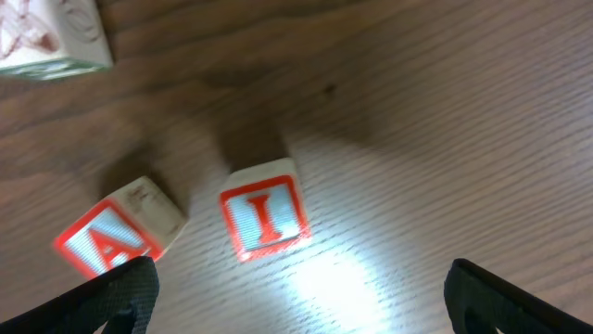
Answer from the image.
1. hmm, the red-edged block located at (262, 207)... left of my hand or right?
Left.
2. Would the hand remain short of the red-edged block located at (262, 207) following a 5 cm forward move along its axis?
No.
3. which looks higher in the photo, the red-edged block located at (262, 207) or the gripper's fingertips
The red-edged block located at (262, 207).
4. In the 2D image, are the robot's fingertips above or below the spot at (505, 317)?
Above.
